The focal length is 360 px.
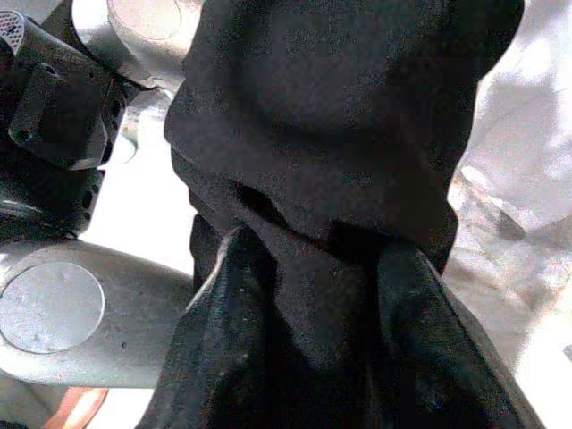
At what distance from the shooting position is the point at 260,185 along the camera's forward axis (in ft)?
0.235

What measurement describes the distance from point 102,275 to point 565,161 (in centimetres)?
60.8

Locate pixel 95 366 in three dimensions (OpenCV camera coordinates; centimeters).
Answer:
(-11.2, 9.1, 20.8)

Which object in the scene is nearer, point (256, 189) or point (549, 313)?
point (256, 189)

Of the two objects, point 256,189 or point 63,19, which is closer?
point 256,189

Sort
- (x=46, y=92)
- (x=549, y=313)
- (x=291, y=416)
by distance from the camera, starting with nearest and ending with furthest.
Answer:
(x=291, y=416) < (x=46, y=92) < (x=549, y=313)

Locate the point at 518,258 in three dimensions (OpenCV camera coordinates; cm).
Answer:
(46.0, 9.5, 70.6)

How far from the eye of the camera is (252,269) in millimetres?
68

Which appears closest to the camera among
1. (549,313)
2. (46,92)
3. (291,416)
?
(291,416)

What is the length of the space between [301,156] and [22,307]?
0.201 meters

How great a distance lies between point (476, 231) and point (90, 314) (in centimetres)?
73.8

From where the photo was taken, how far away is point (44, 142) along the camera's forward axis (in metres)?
0.204

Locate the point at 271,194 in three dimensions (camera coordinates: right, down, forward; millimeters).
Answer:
(-3, -3, 71)

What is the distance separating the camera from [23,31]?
194mm

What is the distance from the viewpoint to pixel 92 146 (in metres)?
0.232

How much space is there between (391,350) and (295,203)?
0.032 meters

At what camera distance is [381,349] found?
0.067 metres

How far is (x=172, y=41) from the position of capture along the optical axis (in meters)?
0.239

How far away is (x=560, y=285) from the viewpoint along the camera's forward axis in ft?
2.213

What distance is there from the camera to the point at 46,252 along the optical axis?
0.207 meters

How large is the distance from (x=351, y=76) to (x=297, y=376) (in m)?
0.059

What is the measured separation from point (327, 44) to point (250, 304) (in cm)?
5.5
